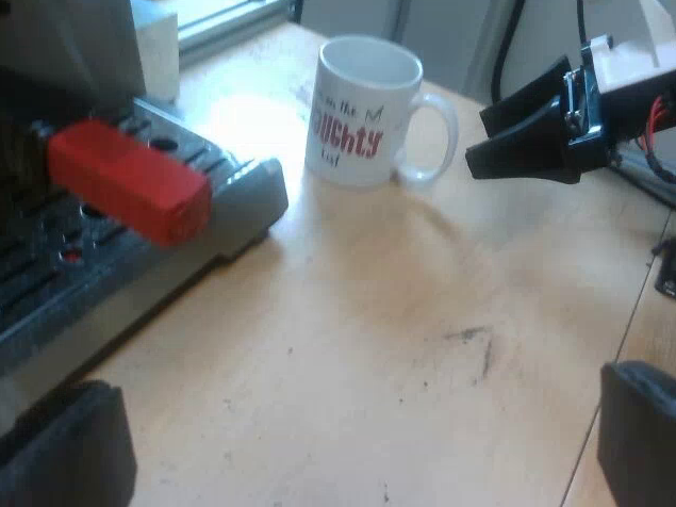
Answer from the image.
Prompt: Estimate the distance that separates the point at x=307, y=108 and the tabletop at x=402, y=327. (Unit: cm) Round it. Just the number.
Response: 27

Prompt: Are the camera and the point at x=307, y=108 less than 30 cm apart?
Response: No

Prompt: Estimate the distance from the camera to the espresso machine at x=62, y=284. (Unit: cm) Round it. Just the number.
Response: 33

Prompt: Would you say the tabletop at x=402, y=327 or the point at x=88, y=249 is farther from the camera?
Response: tabletop at x=402, y=327

